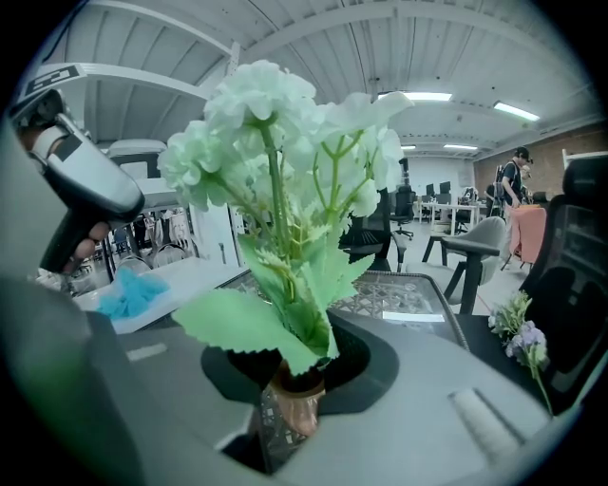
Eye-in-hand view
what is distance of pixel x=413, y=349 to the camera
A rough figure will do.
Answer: 17 centimeters.
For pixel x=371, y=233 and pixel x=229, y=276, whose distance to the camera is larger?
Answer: Pixel x=371, y=233.
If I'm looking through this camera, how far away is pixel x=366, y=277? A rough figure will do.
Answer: 42 centimeters.
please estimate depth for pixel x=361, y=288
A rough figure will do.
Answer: 37 centimeters.
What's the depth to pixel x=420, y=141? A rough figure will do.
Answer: 311 centimeters.
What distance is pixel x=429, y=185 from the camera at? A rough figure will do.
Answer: 315 centimeters.
